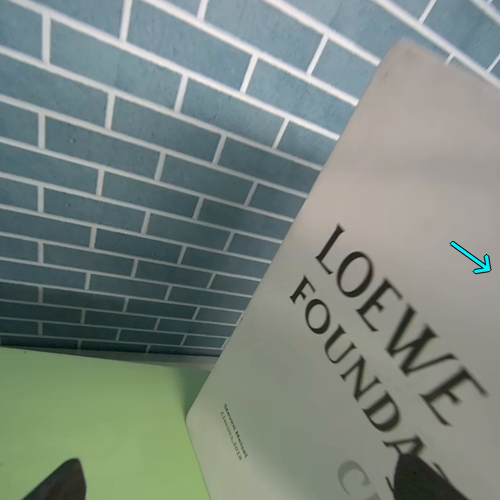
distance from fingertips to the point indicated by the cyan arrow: 105 mm
